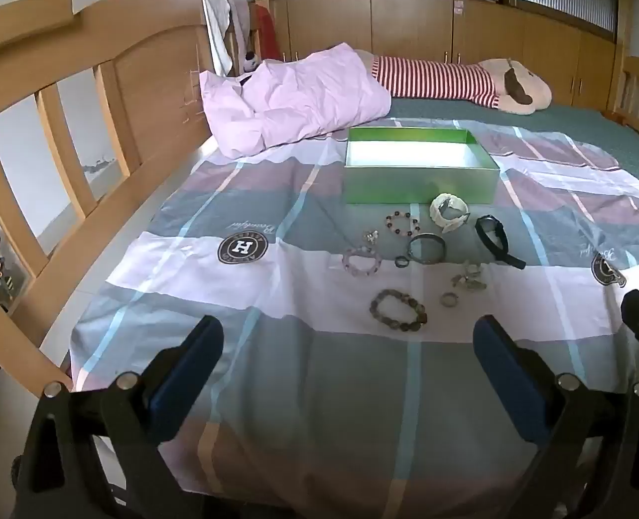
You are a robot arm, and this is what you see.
Distance from camera to pixel [473, 409]: does it exceed 10 cm? Reply YES or NO. Answer: YES
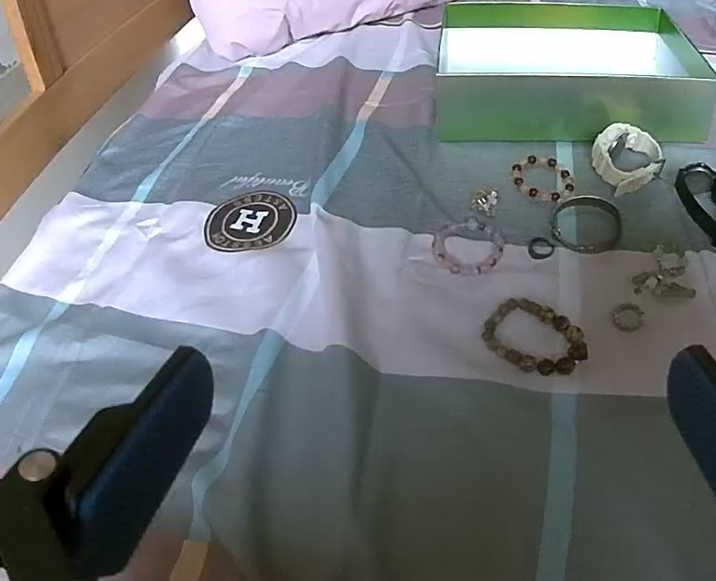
Distance from camera to pixel [652, 44]: does it exceed 30 cm? Reply YES or NO. Answer: YES
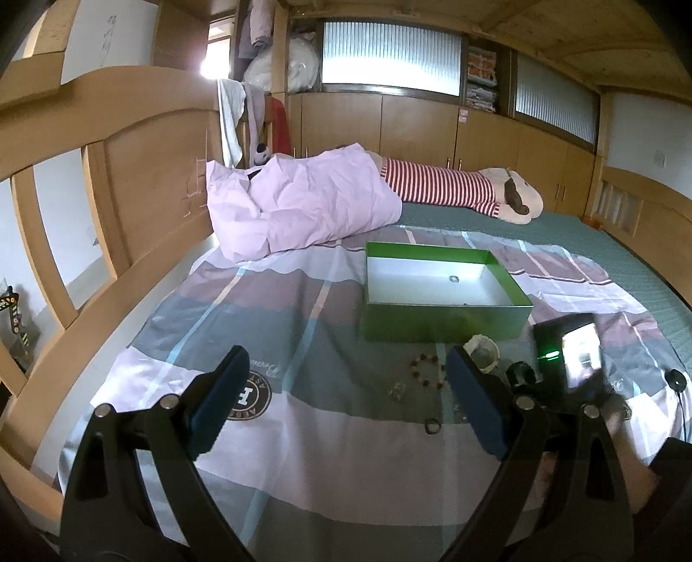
Distance from camera to pixel [395, 311]: does it exceed 60 cm? Reply YES or NO. Answer: NO
